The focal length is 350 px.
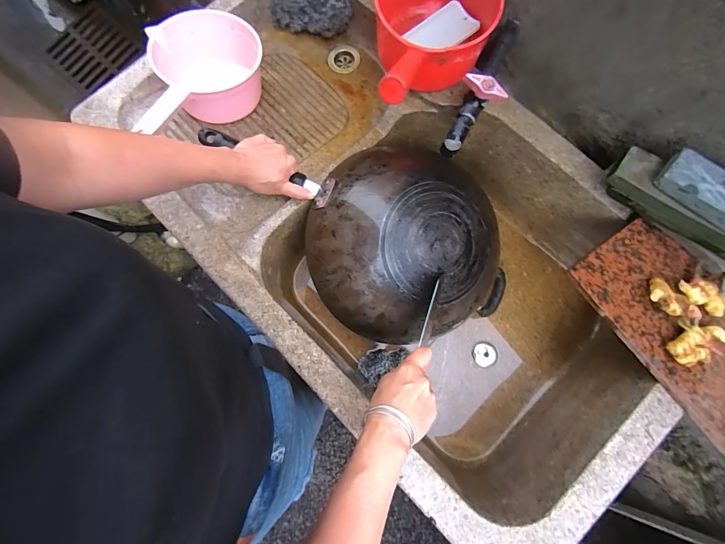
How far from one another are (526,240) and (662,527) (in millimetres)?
686

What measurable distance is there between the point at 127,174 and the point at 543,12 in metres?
0.587

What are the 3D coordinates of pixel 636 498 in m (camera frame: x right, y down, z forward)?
(0.854, 0.704, 1.078)

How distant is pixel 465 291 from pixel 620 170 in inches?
10.12

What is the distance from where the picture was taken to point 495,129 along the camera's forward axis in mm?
587

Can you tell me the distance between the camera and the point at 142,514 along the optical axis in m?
0.155

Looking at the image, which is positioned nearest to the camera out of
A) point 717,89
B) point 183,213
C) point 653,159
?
point 717,89

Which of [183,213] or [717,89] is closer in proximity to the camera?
[717,89]

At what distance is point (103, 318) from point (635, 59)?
0.625 metres

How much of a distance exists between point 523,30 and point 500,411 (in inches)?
26.59

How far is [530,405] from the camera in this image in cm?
68.1

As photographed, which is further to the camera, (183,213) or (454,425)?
(454,425)

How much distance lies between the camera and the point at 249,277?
1.706 feet

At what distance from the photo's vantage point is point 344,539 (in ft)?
0.991

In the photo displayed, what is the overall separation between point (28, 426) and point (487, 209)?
0.570 metres

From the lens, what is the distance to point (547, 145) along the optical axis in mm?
550

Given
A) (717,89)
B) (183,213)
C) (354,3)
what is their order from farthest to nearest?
(354,3) → (183,213) → (717,89)

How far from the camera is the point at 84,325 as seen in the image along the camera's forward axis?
0.176 metres

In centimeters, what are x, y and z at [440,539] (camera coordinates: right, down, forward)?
(26.6, 90.9, 118.0)

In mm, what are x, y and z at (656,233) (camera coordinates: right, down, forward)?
(425, -56, 498)

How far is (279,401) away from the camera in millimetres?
413

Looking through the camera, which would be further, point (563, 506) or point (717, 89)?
point (563, 506)

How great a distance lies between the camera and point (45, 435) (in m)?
0.144
